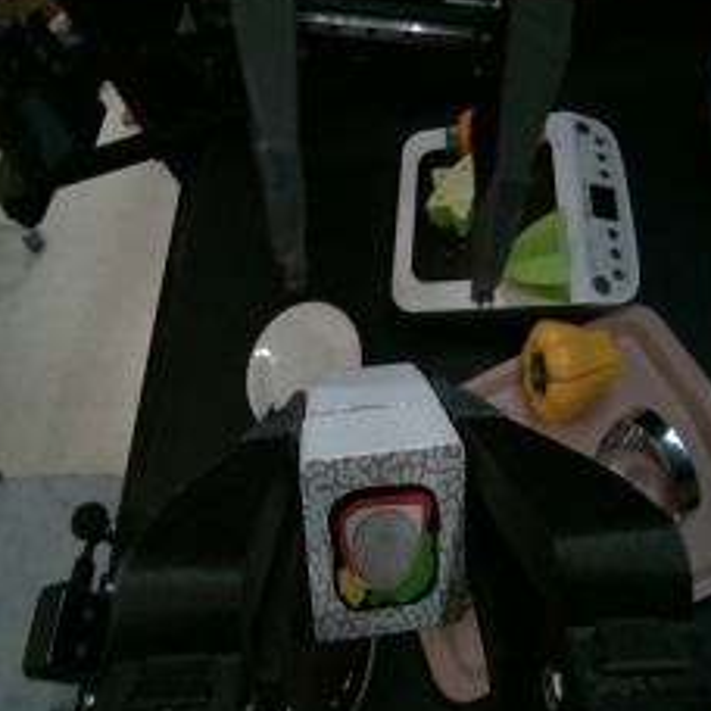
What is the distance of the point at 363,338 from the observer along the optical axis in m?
0.425

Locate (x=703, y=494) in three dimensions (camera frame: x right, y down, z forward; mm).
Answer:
(220, 66, 310)

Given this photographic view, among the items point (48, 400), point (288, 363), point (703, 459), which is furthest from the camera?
point (48, 400)

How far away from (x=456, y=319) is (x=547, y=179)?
0.117m

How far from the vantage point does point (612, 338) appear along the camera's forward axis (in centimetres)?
36.6

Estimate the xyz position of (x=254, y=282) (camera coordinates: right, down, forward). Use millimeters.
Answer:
(-102, -55, 491)

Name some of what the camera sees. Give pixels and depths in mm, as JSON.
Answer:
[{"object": "yellow pepper", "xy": [569, 360], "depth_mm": 325}, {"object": "pink tray", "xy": [690, 422], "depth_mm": 330}, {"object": "white plate", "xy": [300, 353], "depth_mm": 431}]

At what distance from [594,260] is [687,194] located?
0.112 meters

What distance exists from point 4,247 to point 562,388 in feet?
6.417

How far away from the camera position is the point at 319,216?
0.499m

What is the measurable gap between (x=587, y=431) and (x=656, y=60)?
0.320m

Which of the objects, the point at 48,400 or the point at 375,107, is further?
the point at 48,400

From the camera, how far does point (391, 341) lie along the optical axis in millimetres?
416

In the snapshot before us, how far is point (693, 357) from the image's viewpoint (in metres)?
0.347

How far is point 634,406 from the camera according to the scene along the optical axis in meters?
0.342

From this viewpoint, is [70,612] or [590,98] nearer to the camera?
[70,612]

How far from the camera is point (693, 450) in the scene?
1.058ft

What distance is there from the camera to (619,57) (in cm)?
49.3
